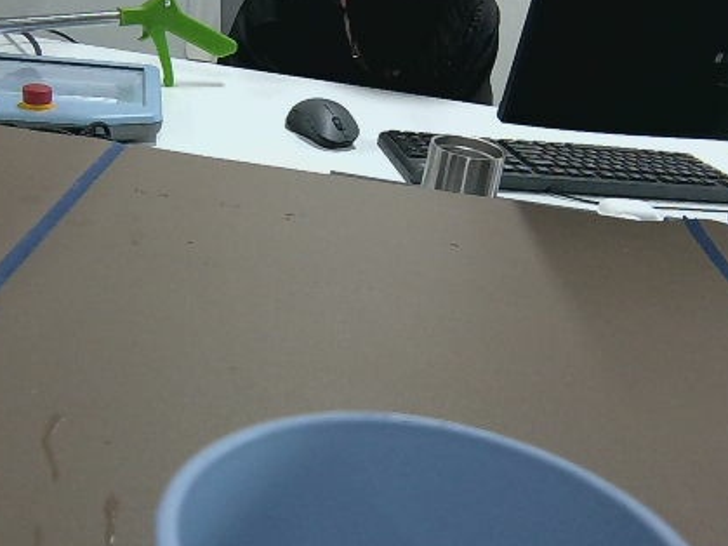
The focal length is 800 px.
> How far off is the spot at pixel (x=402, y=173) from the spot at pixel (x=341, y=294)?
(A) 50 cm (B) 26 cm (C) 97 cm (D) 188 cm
A
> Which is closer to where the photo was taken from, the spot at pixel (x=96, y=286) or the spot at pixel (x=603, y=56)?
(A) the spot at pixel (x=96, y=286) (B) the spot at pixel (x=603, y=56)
A
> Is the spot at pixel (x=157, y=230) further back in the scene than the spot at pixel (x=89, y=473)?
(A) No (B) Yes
B
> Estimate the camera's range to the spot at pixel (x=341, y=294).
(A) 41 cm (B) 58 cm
A
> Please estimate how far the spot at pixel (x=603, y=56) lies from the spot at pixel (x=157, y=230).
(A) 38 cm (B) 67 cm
A
